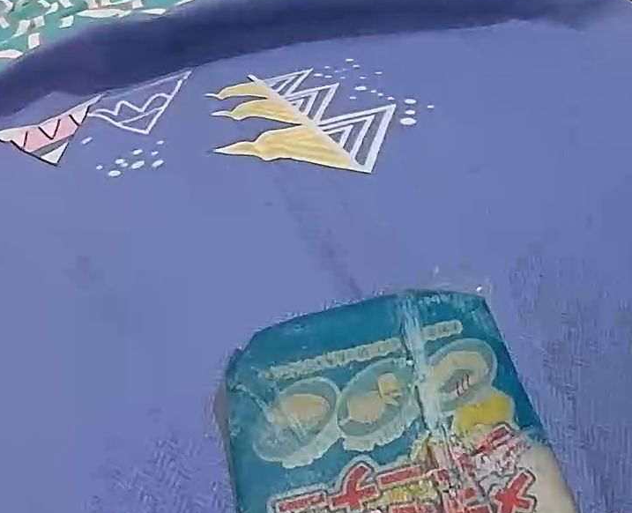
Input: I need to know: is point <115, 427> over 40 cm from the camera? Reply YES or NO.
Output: NO
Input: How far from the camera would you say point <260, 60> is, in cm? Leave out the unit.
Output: 36.4
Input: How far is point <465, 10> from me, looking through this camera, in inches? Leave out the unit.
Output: 15.6
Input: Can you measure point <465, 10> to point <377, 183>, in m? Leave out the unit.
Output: 0.260
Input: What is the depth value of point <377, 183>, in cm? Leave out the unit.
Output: 22.3
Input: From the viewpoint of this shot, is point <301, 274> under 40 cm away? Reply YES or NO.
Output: YES
